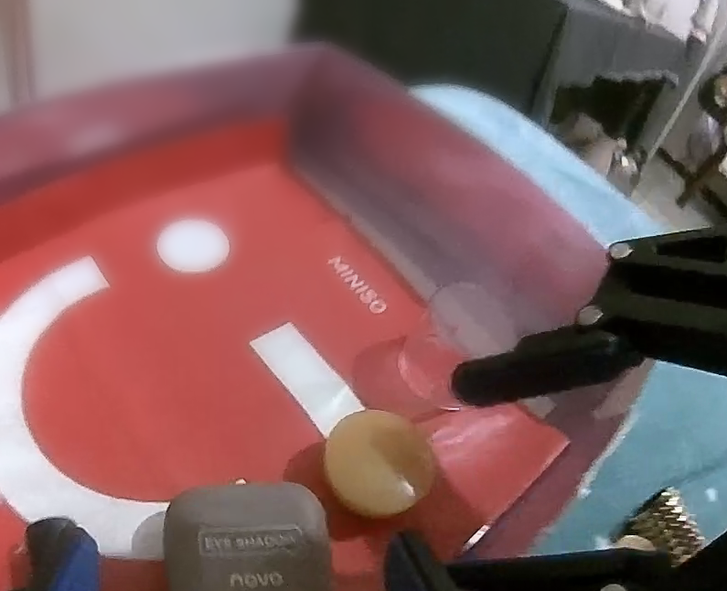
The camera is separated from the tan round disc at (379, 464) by 7.0 in.
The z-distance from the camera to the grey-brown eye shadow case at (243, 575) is 5.4 in.
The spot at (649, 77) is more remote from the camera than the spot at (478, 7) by 22.0 in.
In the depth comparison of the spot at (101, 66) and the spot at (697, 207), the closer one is the spot at (101, 66).
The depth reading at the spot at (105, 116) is 8.4 in.
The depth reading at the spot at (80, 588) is 3.4 in.
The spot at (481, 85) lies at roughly 45.8 in from the camera.
